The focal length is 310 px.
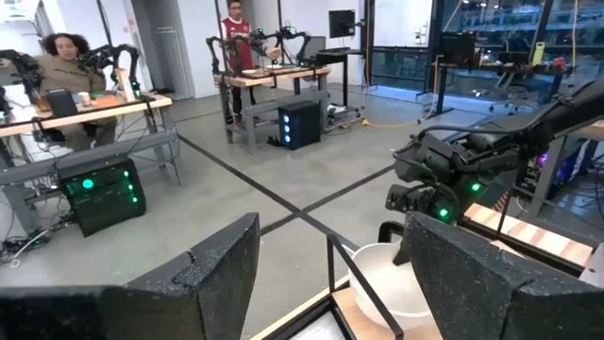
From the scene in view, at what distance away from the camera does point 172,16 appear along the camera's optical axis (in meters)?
4.932

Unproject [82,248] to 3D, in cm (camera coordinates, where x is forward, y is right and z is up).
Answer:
(207.3, -152.7, -52.3)

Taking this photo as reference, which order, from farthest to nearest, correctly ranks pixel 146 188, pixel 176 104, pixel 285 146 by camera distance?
pixel 176 104 > pixel 285 146 > pixel 146 188

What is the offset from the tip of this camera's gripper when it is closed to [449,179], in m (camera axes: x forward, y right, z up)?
(0.341, 0.204, 0.008)

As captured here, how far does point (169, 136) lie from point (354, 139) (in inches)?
80.17

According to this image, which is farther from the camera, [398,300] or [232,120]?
[232,120]

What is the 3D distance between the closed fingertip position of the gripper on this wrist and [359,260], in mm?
439

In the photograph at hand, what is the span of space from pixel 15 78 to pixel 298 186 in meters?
2.334

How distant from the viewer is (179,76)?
5346 mm

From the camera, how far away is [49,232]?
222.9 centimetres

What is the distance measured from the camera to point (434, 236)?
0.086 metres

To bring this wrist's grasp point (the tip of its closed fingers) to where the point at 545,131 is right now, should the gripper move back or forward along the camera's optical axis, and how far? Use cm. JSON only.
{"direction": "forward", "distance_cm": 29.1}

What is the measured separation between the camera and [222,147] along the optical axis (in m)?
3.621

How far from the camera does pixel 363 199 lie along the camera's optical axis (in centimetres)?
245.0

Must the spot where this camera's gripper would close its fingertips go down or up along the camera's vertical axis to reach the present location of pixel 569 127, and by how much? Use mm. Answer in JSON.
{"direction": "up", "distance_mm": 80}

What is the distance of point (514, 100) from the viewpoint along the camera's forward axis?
12.453 ft

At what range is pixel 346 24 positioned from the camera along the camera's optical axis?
3.650 metres

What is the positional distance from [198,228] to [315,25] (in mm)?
3927

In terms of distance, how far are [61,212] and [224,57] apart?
2.089 metres

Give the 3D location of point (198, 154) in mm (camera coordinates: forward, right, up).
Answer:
(3474, -1211, 208)

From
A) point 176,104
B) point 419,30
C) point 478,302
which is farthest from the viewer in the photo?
point 176,104

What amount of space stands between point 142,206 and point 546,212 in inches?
110.33

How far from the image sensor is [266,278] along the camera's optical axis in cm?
176.3

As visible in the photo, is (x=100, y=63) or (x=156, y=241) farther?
(x=100, y=63)

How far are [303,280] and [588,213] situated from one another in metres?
1.711

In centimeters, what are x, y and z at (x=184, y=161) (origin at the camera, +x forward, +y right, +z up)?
(329.6, -130.3, 11.6)

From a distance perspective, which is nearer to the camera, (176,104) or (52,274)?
(52,274)
